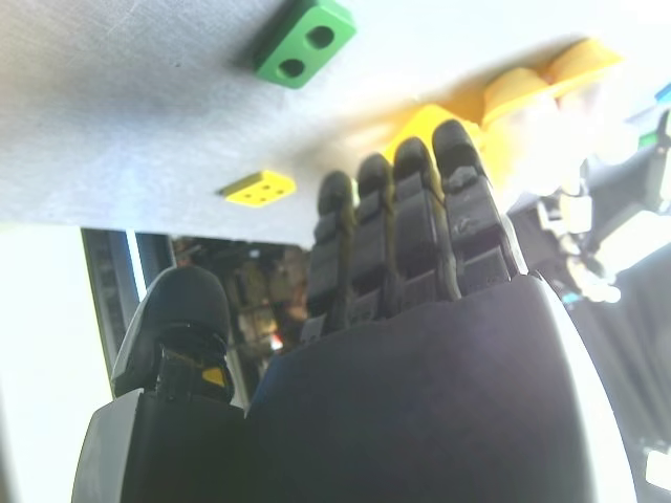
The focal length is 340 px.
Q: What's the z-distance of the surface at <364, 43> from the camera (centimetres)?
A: 16.4 centimetres.
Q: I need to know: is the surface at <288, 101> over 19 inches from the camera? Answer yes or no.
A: No.
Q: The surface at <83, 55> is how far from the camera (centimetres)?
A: 12.5 centimetres.
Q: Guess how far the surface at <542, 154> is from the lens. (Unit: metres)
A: 0.218 metres.
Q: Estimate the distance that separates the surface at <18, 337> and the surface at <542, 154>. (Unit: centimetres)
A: 49.2 centimetres.
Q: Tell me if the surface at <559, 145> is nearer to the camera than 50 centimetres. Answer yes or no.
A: Yes.
